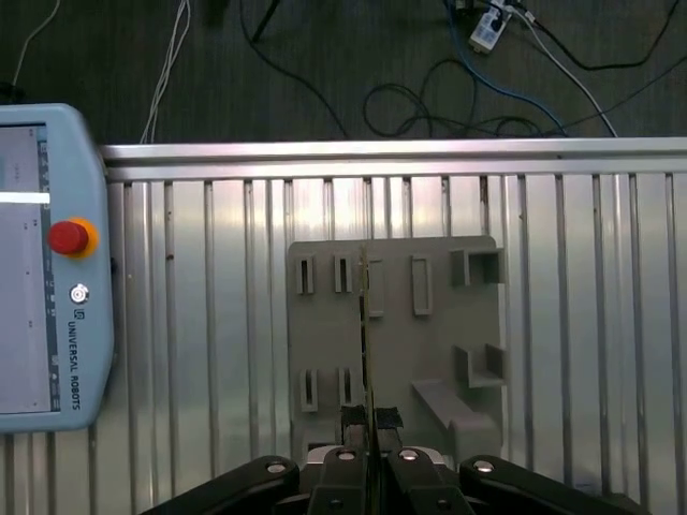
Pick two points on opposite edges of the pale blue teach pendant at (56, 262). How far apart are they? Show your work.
Real size ≈ 29.3 cm
Opposite edges: (56, 104), (56, 430)
Size in the image = 430 - 104 = 326 px
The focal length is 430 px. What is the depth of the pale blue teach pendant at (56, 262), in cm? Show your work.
Distance from the camera = focal length · real size / size in the image = 430 · 29.3 / 326 = 38.6 cm
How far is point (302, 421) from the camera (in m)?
0.416
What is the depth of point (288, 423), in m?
0.420
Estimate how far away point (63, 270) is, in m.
0.376
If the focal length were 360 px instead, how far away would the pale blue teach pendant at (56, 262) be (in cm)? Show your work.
Distance from the camera = focal length · real size / size in the image = 360 · 29.3 / 326 = 32.4 cm
